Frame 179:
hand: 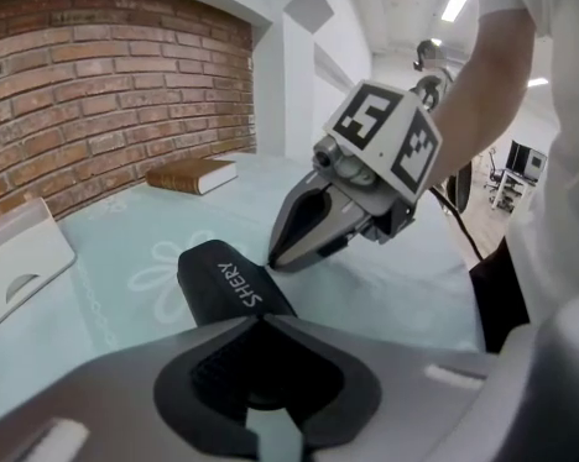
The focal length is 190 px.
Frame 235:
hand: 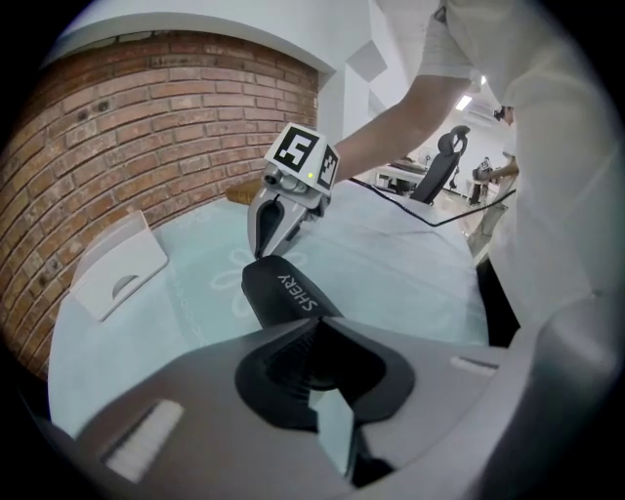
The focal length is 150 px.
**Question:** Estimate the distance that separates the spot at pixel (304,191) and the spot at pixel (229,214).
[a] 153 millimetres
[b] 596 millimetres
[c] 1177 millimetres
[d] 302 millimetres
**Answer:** d

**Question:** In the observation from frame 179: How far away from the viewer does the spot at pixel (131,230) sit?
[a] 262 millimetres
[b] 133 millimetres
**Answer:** a

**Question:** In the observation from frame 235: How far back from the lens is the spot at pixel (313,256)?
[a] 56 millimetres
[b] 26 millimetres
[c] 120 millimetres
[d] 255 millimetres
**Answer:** d

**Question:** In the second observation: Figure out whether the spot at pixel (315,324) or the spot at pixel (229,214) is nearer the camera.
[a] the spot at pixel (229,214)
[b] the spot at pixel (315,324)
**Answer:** b

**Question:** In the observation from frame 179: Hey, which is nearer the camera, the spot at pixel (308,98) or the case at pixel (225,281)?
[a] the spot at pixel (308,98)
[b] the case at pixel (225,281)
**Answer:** b

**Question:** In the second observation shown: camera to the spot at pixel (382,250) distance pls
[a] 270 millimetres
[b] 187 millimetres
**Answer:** a

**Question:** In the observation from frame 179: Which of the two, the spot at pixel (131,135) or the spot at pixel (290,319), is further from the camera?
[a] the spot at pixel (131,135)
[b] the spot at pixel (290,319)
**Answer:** a

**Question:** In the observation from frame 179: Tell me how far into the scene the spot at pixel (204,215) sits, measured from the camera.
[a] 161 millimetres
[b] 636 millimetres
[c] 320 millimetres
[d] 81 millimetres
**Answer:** c

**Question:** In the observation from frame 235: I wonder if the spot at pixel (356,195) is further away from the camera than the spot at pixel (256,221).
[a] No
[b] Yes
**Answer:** b

